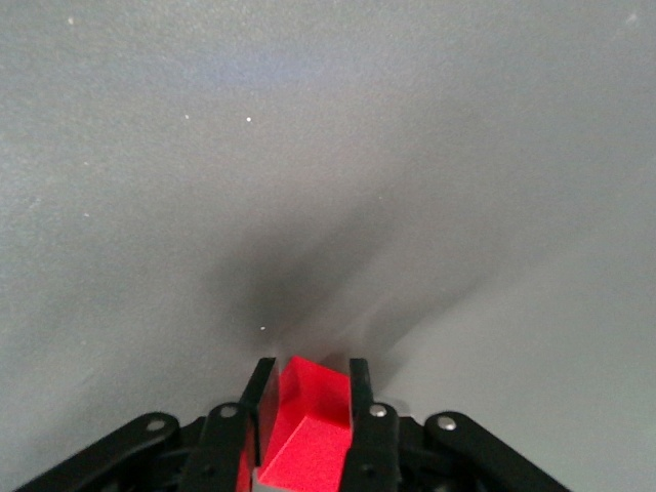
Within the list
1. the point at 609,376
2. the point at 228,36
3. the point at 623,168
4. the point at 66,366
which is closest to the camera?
the point at 228,36

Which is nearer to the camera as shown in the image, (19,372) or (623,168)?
(19,372)

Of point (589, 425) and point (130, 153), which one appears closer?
point (130, 153)

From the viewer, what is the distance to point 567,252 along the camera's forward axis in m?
0.188

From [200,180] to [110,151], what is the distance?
0.028 metres

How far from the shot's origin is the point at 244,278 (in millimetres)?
151

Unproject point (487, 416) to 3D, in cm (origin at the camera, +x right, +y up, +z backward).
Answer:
(8.5, -9.2, -21.4)

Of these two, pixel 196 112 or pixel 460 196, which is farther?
pixel 460 196

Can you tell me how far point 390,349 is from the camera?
0.180 meters

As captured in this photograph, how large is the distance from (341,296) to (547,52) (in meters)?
0.125

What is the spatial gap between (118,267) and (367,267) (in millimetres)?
93

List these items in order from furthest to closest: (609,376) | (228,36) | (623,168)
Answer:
(609,376)
(623,168)
(228,36)

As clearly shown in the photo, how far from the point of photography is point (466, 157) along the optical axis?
157mm

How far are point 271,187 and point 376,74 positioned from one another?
0.054 metres

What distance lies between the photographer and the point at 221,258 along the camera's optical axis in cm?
14.6

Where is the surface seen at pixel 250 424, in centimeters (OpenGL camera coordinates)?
(-2.4, -5.4, -11.9)

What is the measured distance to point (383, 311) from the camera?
172 mm

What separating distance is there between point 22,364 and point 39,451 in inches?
1.58

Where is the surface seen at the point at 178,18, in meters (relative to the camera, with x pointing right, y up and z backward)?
(-0.045, 0.068, -0.117)

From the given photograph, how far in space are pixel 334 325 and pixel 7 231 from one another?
0.119 metres

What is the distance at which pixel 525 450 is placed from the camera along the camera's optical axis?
0.233 metres

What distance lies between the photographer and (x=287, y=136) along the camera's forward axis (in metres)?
0.137

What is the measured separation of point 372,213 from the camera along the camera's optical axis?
155mm
